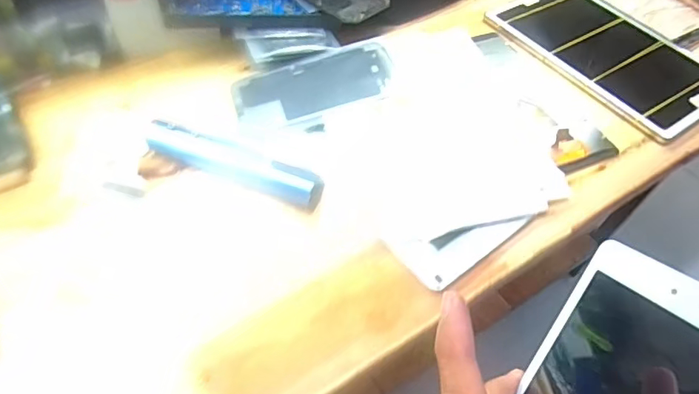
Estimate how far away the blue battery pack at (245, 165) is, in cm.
39.8
